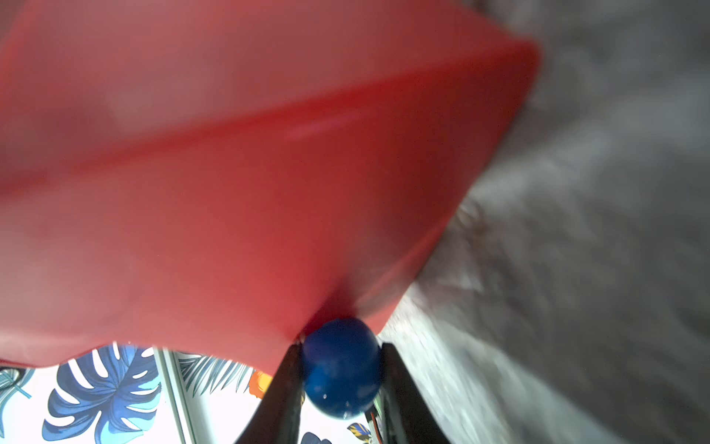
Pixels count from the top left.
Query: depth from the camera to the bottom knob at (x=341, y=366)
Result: Looks like 77 mm.
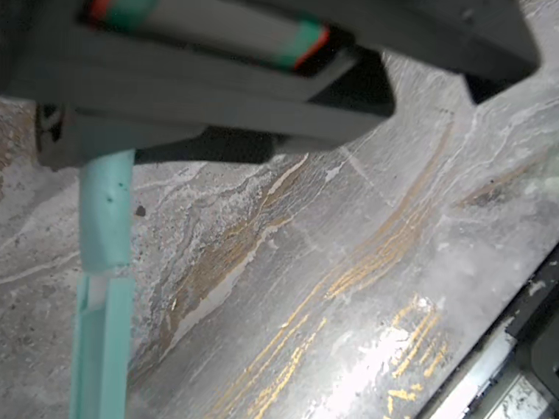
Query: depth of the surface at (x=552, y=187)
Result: Looks like 246 mm.
